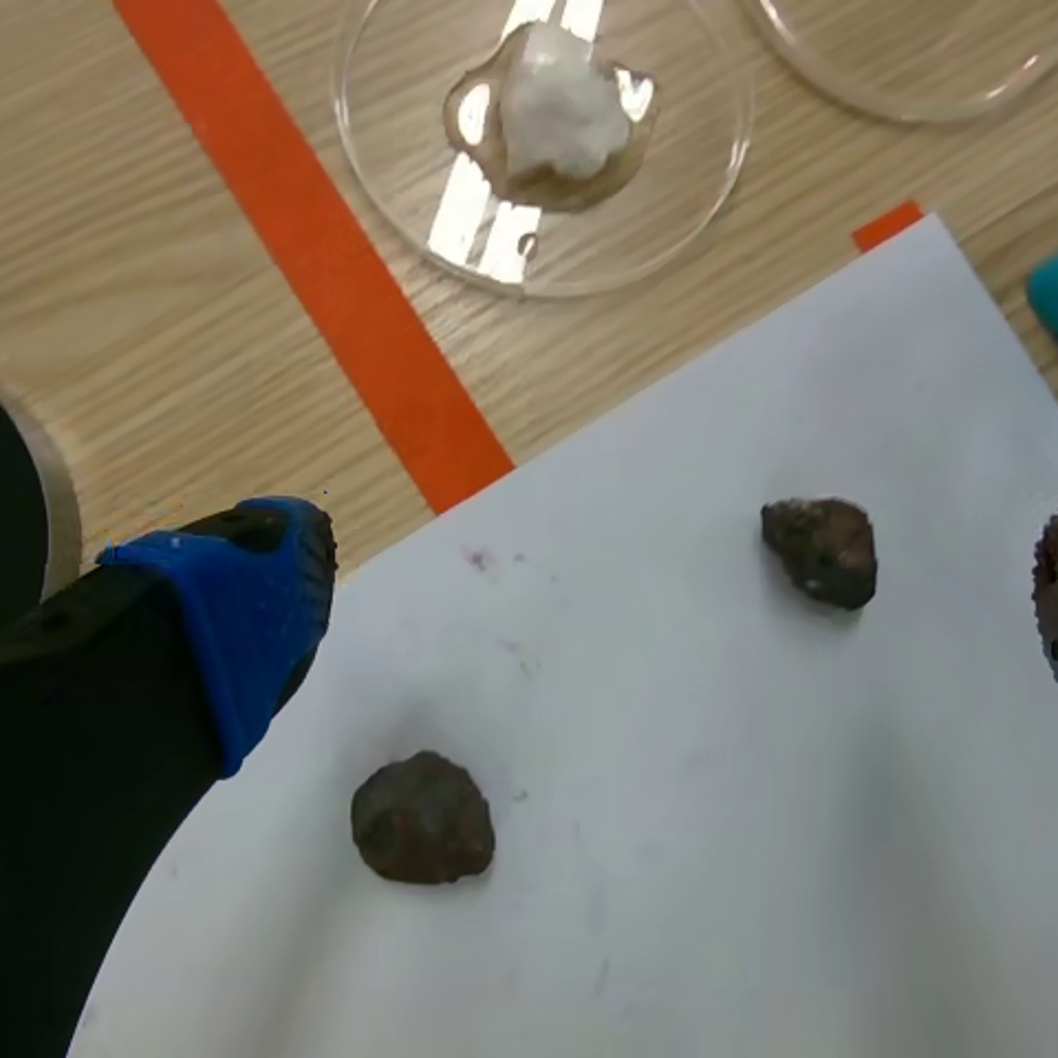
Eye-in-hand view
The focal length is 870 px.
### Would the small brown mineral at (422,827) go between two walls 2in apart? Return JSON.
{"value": true}

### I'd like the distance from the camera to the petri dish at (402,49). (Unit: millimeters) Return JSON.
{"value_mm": 195}

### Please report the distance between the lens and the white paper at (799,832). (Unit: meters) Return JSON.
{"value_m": 0.186}

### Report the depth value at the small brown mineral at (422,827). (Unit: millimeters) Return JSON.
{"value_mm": 158}

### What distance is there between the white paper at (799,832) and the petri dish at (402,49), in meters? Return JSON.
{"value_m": 0.196}

